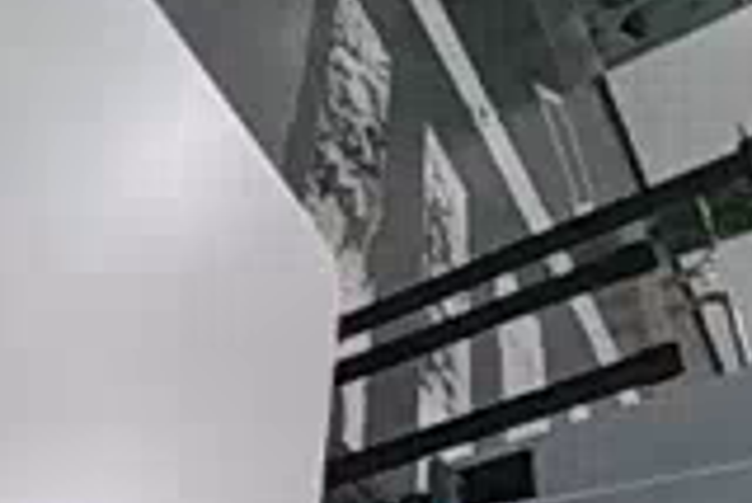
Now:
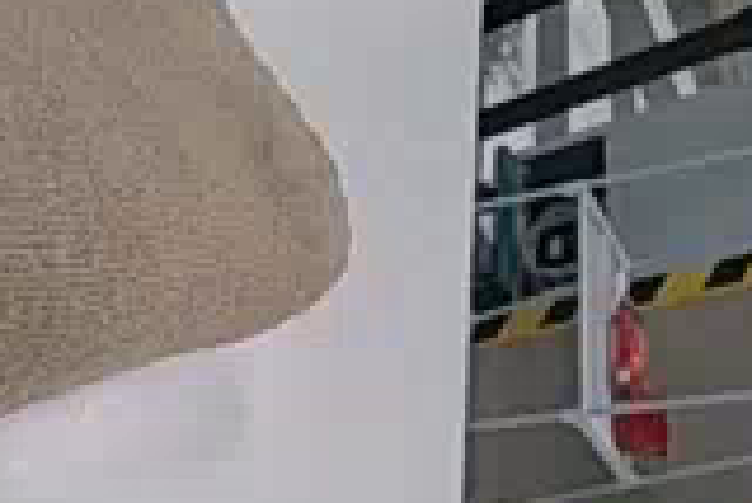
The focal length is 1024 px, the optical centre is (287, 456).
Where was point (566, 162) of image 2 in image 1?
[500, 472]
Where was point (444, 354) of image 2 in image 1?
out of view
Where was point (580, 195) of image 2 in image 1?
out of view
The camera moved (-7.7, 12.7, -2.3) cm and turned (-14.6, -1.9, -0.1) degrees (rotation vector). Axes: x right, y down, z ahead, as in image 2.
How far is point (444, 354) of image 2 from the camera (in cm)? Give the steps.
Same point in image 1: out of view, so can't triangulate
Depth by eye ≈ 51.3 cm
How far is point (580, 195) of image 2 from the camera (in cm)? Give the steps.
Same point in image 1: out of view, so can't triangulate
Depth by eye ≈ 207.3 cm
